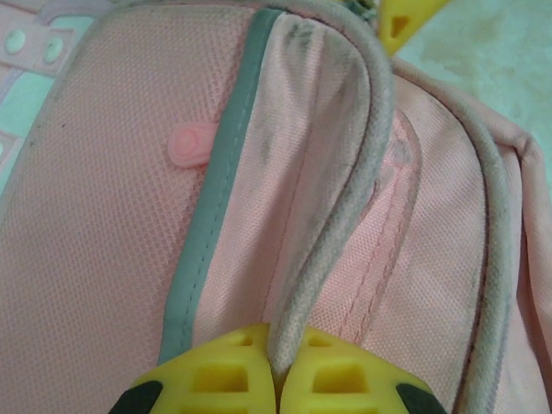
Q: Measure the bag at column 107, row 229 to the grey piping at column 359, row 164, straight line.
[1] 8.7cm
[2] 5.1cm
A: 1
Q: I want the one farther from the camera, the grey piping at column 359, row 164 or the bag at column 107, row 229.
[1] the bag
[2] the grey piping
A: 1
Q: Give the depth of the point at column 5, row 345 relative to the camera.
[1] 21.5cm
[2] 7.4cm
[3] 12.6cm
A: 3
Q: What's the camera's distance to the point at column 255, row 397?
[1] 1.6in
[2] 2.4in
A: 2
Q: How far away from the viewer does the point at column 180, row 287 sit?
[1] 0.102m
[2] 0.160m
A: 1
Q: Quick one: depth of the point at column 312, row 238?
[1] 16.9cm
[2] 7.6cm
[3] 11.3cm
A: 2
